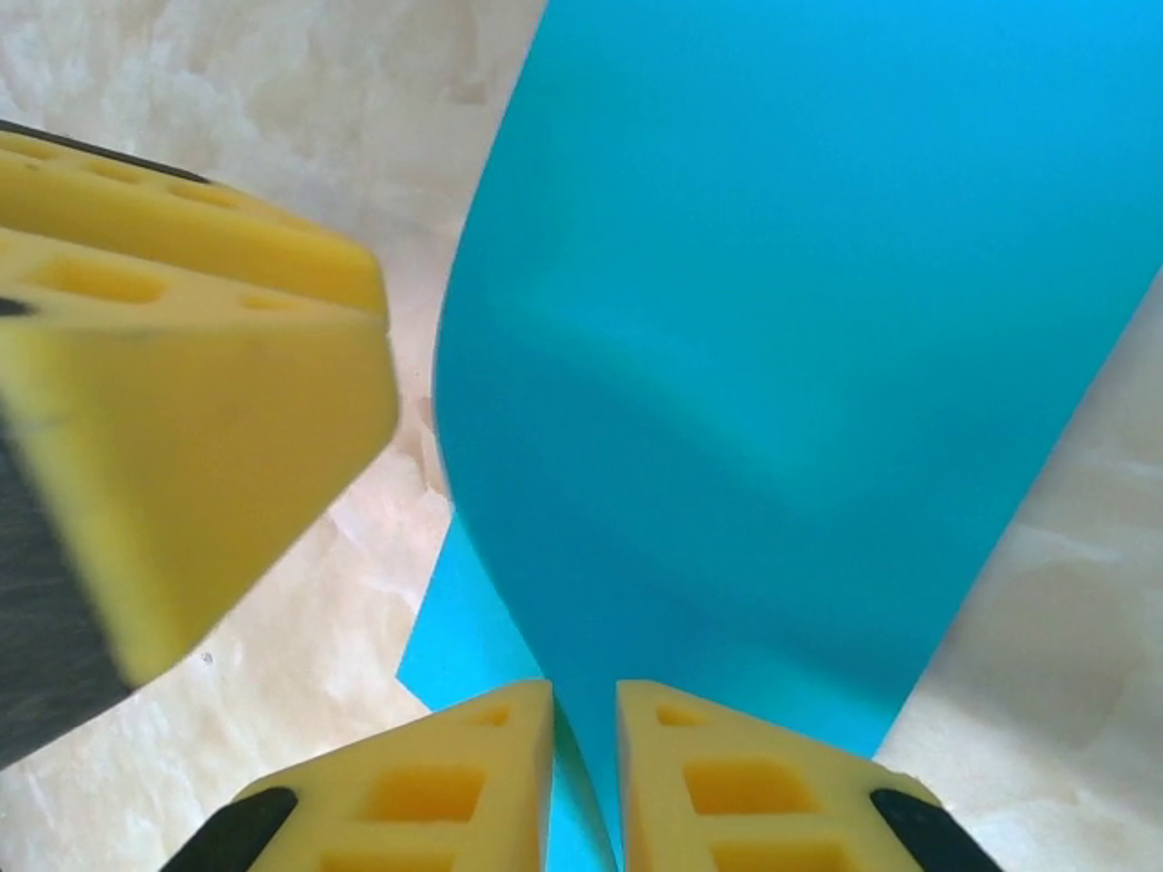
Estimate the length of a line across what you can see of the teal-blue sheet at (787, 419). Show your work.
Actual size ≈ 11.4 cm
Opposite edges: (438, 419), (1067, 419)
Size in the image = 1067 - 438 = 629 px
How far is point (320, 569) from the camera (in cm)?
18.2
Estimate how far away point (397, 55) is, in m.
0.160
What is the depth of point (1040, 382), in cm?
9.8
